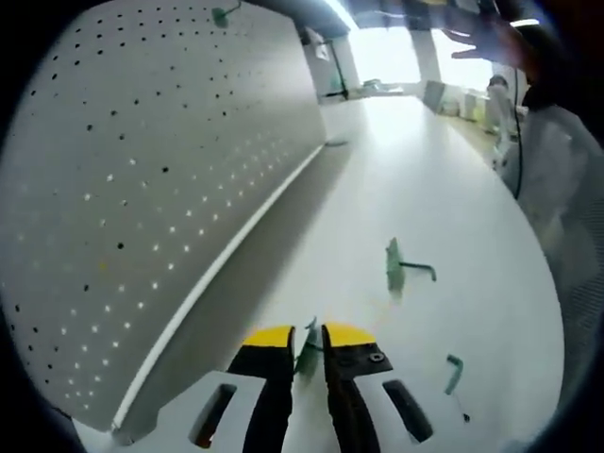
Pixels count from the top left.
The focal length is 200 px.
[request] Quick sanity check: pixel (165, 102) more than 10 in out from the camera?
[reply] no
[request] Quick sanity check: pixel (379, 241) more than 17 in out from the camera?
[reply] no
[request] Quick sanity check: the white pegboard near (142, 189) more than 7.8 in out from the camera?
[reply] no
